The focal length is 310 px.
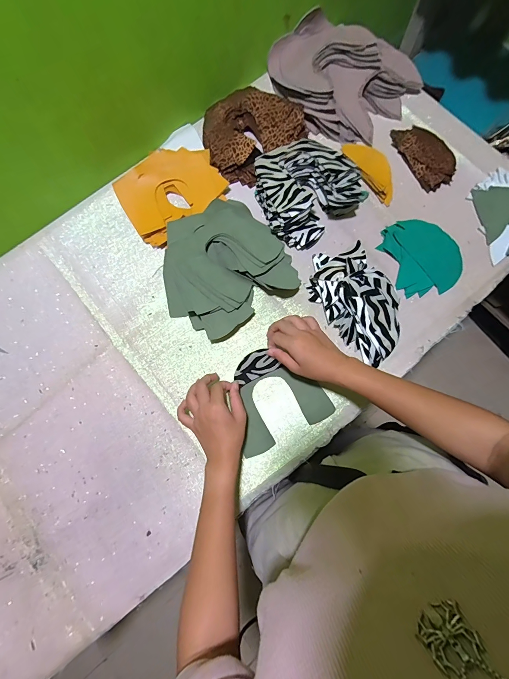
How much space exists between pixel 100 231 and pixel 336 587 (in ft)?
2.063

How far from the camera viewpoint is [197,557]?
35.0 cm

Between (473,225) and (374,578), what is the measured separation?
60.1 cm

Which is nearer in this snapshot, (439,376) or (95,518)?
(95,518)

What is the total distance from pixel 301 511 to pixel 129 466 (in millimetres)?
278

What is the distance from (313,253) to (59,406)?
0.507 m

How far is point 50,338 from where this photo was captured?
1.753ft

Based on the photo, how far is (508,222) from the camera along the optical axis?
54.6cm

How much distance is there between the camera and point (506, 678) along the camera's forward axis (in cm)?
14.8

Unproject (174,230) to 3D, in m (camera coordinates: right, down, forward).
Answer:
(-0.135, -0.182, 0.514)

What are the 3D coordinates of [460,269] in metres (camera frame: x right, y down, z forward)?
(0.361, -0.123, 0.540)

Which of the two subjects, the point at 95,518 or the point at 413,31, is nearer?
the point at 95,518

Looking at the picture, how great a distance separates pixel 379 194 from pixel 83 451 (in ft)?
2.223

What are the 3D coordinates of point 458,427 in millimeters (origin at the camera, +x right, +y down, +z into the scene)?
(230, 99, 348)

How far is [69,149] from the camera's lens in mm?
543

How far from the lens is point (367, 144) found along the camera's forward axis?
0.592 metres

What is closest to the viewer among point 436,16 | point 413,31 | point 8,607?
point 8,607

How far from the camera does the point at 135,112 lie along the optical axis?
0.563m

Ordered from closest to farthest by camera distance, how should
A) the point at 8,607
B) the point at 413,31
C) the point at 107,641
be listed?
the point at 8,607
the point at 413,31
the point at 107,641

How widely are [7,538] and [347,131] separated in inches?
35.38

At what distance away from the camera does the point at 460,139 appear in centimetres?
57.5

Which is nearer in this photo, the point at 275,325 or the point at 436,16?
the point at 275,325

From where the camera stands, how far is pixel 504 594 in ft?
0.557
